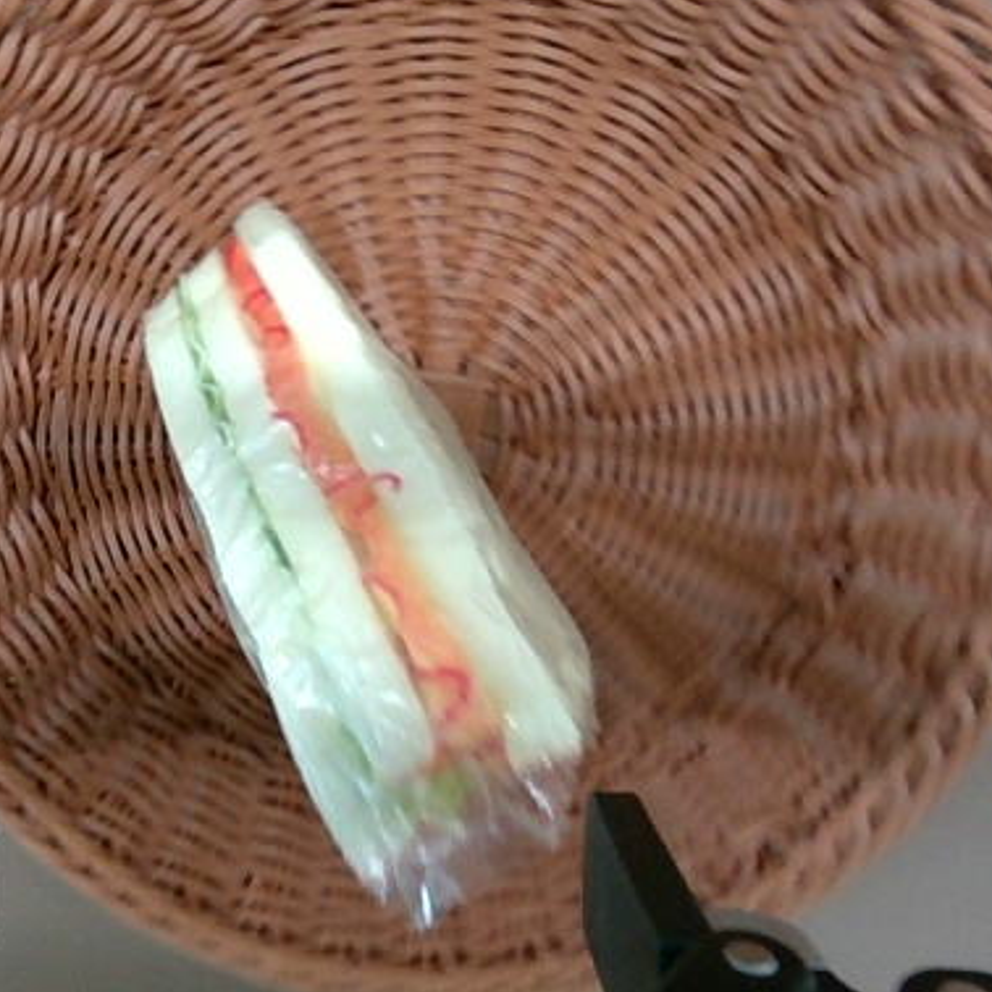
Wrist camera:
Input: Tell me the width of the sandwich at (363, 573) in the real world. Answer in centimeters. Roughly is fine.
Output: It's about 6 centimeters across.
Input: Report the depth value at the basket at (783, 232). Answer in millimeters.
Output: I'd say 258 millimeters.
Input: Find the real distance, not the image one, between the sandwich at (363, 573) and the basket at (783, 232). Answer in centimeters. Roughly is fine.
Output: That's roughly 15 centimeters.
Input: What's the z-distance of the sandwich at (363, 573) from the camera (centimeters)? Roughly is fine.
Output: Roughly 20 centimeters from the viewpoint.
